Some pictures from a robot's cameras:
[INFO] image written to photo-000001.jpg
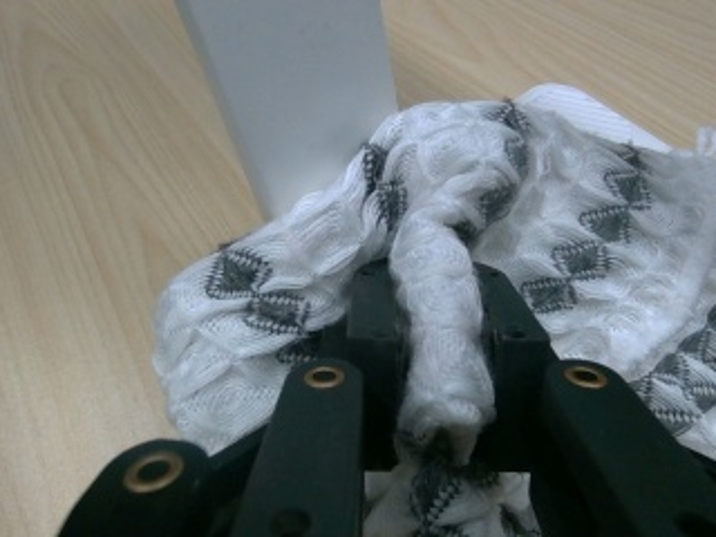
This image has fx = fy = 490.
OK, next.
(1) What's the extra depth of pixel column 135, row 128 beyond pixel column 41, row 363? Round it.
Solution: Around 6 centimetres
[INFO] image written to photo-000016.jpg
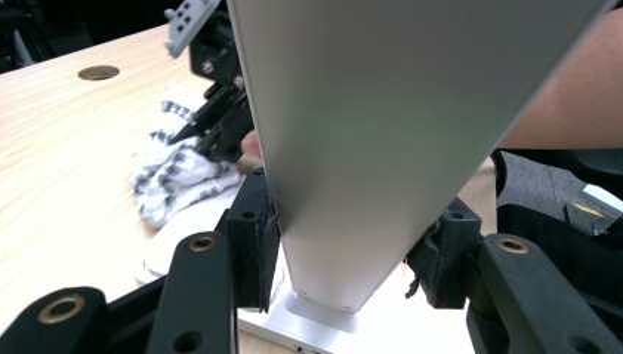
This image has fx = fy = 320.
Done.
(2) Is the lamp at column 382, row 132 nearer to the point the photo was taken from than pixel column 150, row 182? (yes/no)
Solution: Yes
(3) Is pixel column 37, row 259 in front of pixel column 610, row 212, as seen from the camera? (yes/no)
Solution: Yes
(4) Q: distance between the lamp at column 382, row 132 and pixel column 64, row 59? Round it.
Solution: Around 56 centimetres
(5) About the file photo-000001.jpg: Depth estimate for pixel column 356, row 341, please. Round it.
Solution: Around 8 centimetres
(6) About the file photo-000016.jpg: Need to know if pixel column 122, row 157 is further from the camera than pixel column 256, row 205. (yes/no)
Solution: Yes
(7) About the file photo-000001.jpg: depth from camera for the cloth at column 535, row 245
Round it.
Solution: Around 13 centimetres
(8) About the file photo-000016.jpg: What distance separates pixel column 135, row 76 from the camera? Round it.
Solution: Around 44 centimetres
